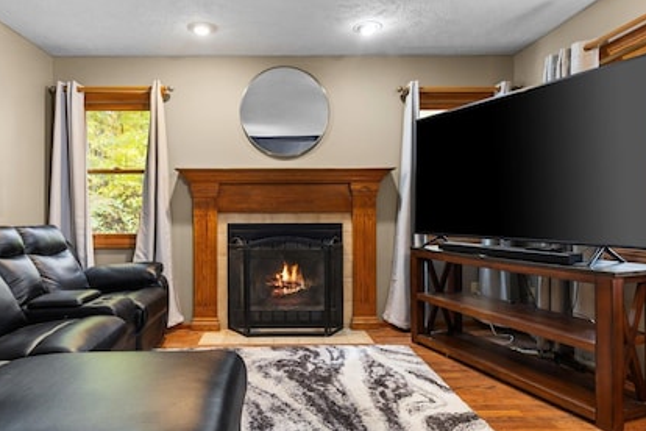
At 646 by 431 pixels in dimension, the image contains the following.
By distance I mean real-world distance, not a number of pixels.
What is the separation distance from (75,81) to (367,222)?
286cm

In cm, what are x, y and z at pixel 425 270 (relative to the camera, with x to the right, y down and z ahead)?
(86, 48, 390)

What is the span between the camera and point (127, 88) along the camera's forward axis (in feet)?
12.4

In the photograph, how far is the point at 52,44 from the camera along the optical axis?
351 centimetres

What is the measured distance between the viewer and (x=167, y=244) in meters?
3.75

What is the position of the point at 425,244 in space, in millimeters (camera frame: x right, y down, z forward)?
(870, 254, 3925)

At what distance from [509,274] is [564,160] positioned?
128 centimetres

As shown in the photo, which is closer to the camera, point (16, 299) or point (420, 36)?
point (16, 299)

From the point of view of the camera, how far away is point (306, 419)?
2190mm

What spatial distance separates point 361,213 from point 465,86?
150 cm

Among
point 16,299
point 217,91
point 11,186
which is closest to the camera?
point 16,299

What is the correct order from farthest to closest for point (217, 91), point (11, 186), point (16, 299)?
point (217, 91) > point (11, 186) > point (16, 299)

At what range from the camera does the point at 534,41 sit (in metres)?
3.88

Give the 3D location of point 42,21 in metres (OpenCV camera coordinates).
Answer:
(-2.06, -1.42, 3.07)

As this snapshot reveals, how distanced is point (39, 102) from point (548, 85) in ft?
12.8

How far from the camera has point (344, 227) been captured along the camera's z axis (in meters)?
4.01

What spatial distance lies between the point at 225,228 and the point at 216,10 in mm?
1783

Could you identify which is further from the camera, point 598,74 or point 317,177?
point 317,177

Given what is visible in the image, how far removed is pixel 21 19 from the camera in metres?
3.04

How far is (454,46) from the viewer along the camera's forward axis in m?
3.91

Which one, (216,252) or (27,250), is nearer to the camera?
(27,250)

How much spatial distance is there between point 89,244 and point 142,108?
1306 millimetres

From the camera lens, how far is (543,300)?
11.0ft
